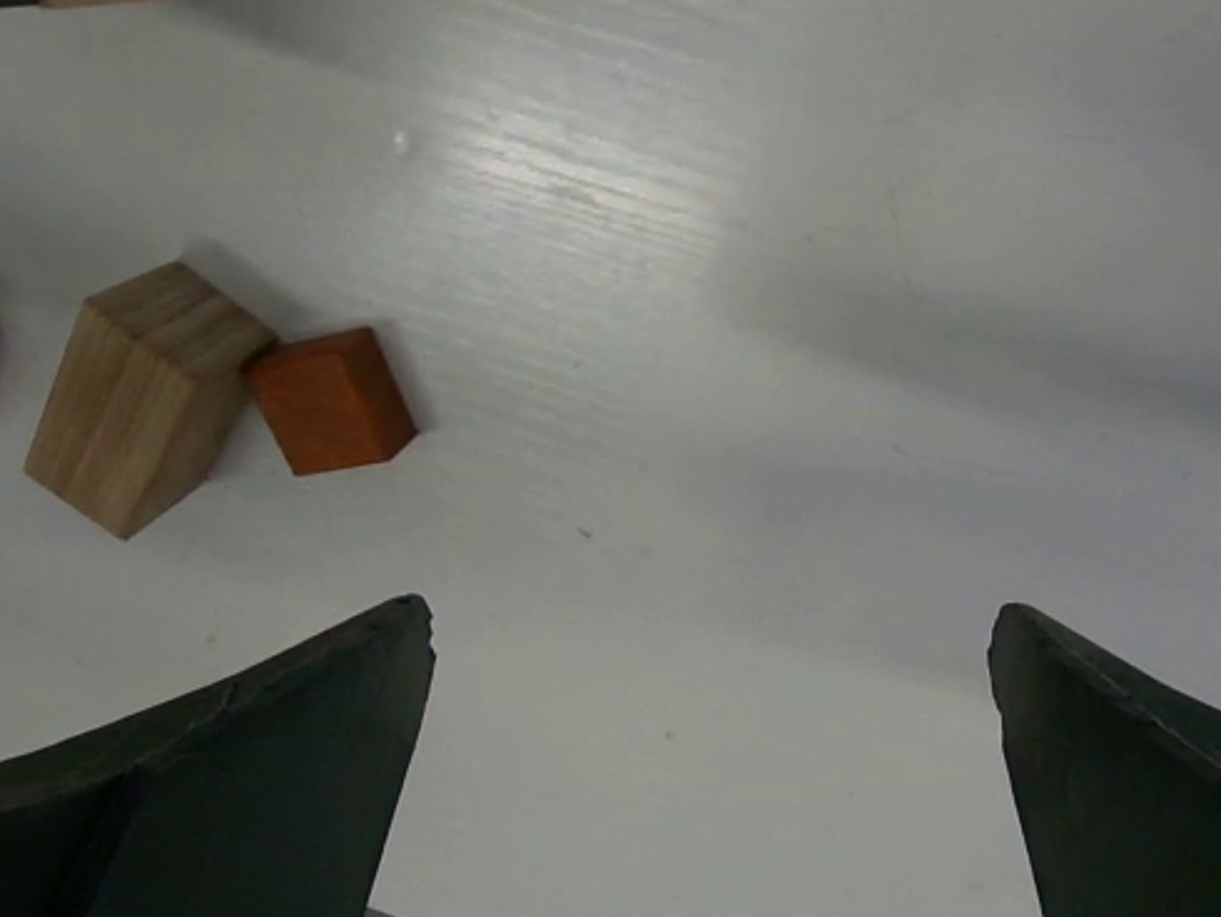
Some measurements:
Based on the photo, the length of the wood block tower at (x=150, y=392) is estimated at 65 mm.
